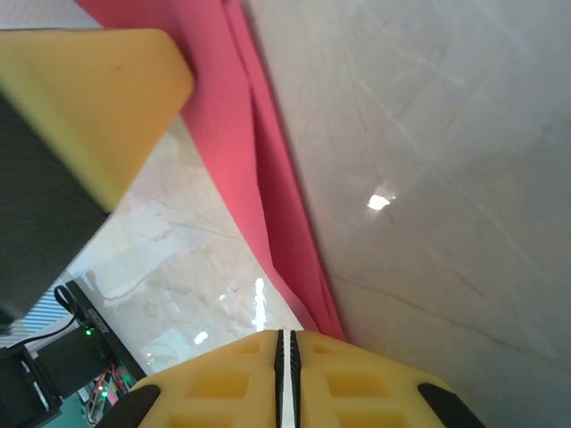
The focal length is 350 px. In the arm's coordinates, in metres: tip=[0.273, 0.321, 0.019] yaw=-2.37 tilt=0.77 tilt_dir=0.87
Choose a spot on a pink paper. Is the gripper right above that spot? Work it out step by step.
Pink paper: pixel (228, 113)
Spot straight below the gripper: (303, 333)
Offset right in the image: about -0.025 m
Offset up in the image: about 0.056 m
Image right, in the arm's axes = (cos(yaw), sin(yaw)) = (cos(-2.37), sin(-2.37)) = (-0.717, -0.697)
Image up, in the arm's axes = (-sin(yaw), cos(yaw)) = (0.697, -0.717)
Move = offset right * image right + offset up * image up = -0.025 * (-0.717, -0.697) + 0.056 * (0.697, -0.717) = (0.057, -0.023) m
Target = tip + move = (0.273, 0.321) + (0.057, -0.023) = (0.330, 0.298) m
Length of the move = sqrt(0.057^2 + (-0.023)^2) = 0.061 m
Lined up (within 0.02 m)? 0.061 >= 0.02, so no
